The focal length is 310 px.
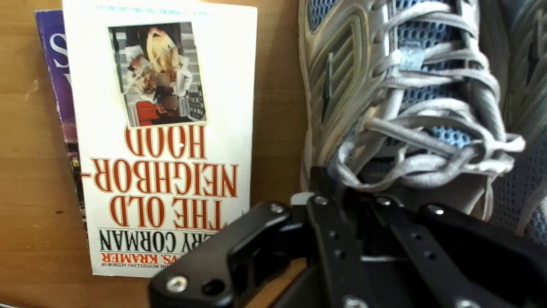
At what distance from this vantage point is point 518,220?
18.2cm

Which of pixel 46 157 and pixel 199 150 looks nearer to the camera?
pixel 199 150

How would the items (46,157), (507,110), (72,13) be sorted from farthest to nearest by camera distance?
1. (46,157)
2. (507,110)
3. (72,13)

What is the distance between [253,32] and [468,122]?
0.119m

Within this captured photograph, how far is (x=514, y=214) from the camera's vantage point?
0.186m

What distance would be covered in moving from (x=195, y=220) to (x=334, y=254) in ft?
0.459

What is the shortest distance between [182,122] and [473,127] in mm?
151

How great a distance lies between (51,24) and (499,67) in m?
0.273

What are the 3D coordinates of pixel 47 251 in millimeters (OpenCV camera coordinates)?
(-193, 81, 264)

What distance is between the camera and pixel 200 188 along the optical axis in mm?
202

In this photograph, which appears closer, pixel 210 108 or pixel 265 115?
pixel 210 108

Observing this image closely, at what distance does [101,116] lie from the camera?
188mm

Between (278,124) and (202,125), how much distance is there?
68 mm

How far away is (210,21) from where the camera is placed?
175 mm

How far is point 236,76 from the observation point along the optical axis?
184mm

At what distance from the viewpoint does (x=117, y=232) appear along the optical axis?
0.686 feet

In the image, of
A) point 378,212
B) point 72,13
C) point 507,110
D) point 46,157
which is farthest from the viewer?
point 46,157

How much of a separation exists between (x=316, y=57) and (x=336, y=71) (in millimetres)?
19

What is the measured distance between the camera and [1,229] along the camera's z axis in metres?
0.258

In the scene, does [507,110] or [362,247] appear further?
[507,110]

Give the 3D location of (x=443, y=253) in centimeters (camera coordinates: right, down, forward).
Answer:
(4.8, 2.8, 9.0)

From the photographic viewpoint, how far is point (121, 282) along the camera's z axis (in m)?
0.274

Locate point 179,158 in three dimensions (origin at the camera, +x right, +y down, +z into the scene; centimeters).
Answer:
(-6.0, 0.2, 19.6)
